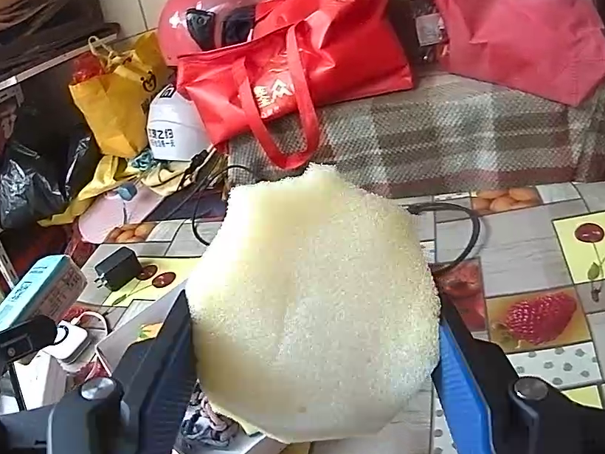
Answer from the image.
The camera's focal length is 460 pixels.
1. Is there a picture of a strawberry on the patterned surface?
Yes, a picture of a strawberry is printed on the patterned surface.
2. Compute the norm of the vector from the pale yellow foam sponge @ [312, 310] to the blue pack @ [36, 284]. Measure in cm. A rough figure will do.
22
3. Estimate depth: the blue pack @ [36, 284]. Measure in cm. A rough figure will do.
24
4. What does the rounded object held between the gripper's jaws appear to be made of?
Porous foam
5. I'm curious how wide the pale yellow foam sponge @ [312, 310] is. Measure in cm. A rough figure will do.
6
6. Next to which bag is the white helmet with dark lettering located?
The white helmet is next to the yellow bag.
